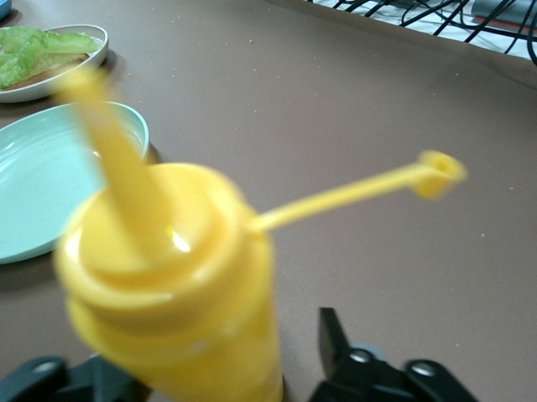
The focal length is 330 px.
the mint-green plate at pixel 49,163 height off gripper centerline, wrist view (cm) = up 8
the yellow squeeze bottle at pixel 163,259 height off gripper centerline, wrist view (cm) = up 6
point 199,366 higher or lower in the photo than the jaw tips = lower
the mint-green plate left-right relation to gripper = left
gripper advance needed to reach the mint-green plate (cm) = 17
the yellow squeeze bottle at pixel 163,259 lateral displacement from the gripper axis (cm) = left 1
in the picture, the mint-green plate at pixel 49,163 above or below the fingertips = above
